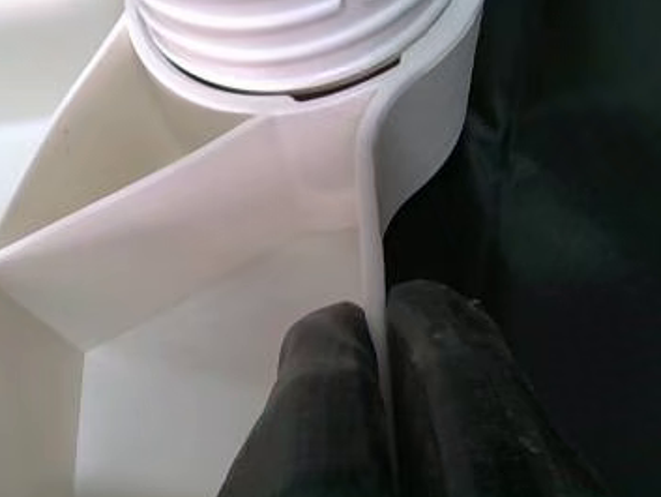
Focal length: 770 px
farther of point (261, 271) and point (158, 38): Point (261, 271).
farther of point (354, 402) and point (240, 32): Point (240, 32).
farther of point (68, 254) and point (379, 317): Point (68, 254).
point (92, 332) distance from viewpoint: 14.1 centimetres.
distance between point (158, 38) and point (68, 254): 3.8 centimetres.
